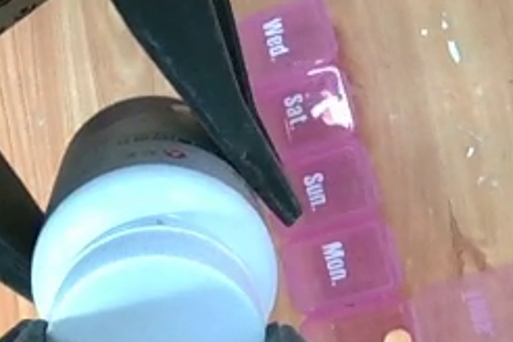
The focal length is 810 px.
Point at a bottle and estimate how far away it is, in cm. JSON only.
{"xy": [153, 263], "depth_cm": 13.4}
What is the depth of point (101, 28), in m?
0.349
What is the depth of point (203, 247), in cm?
14.0
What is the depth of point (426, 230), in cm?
29.7
